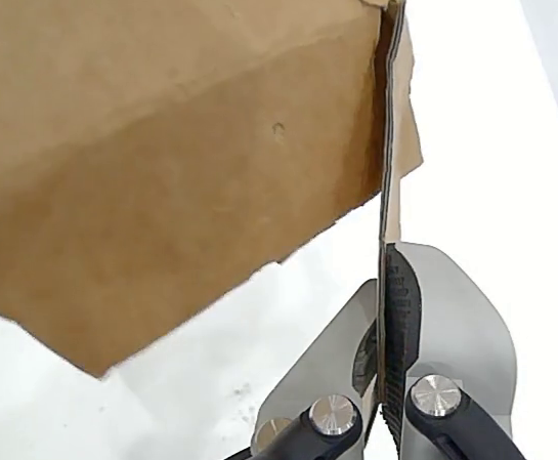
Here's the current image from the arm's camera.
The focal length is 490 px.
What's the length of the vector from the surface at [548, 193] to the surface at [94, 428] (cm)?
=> Around 34.3 cm.
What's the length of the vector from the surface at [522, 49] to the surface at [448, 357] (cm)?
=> Around 39.7 cm.
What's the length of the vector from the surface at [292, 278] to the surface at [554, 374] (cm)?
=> Around 20.6 cm.
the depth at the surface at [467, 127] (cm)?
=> It's roughly 36.3 cm from the lens.
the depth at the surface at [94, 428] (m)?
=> About 0.266 m from the camera.
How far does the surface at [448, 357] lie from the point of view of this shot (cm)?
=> Close to 8.8 cm.
